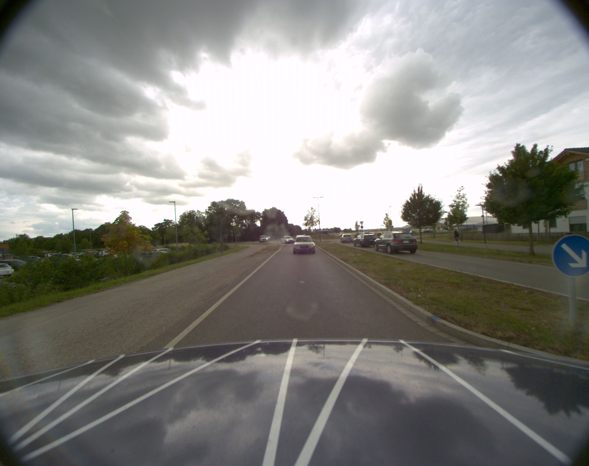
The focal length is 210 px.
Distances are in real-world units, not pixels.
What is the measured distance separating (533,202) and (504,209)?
4.33 feet

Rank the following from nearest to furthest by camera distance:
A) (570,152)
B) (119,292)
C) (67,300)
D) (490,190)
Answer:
(67,300)
(119,292)
(490,190)
(570,152)

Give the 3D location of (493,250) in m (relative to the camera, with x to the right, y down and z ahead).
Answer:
(16.21, 1.23, 16.92)

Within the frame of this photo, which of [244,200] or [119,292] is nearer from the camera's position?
[119,292]

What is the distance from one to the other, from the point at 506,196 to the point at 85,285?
23.9 meters

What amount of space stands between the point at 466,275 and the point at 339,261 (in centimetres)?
539

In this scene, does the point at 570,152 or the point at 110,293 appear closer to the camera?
the point at 110,293

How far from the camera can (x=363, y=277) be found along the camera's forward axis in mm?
7336

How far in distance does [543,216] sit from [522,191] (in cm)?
213

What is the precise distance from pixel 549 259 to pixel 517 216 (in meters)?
2.91

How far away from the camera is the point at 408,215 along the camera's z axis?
957 inches

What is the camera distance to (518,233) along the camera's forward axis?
924 inches

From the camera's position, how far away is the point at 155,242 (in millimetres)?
50507

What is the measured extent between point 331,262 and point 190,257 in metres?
15.9

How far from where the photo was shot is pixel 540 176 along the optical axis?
12045 millimetres

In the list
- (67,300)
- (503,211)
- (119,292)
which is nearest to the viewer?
(67,300)

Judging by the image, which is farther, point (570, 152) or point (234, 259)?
point (570, 152)

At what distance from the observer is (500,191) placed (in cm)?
1293

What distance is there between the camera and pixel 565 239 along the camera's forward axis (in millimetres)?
19239

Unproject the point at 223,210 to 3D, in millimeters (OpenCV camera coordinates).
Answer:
(-25405, -8788, 72724)

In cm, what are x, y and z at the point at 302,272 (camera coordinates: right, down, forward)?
(30, 160, 899)

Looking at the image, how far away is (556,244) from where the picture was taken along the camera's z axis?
17.4 meters

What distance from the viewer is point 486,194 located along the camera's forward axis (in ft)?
45.0
